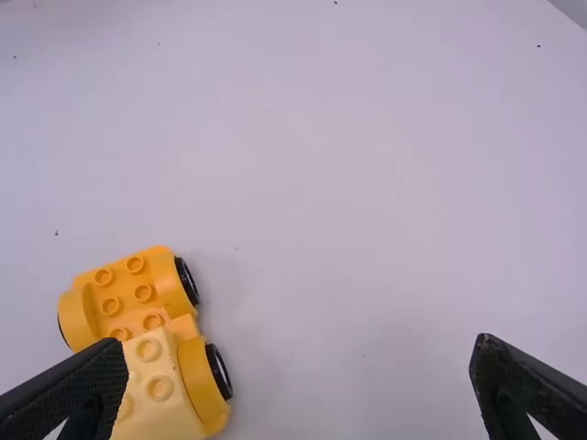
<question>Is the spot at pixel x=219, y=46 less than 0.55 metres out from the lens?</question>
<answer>Yes</answer>
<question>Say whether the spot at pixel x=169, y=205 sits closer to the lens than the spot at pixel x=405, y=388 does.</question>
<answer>No</answer>
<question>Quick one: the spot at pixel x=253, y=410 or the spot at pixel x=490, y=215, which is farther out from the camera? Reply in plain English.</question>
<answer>The spot at pixel x=490, y=215, by depth.</answer>
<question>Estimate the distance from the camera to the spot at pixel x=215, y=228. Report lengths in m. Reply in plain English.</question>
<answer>0.215 metres or so.</answer>
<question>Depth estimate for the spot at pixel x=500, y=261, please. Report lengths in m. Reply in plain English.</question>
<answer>Close to 0.209 metres.</answer>
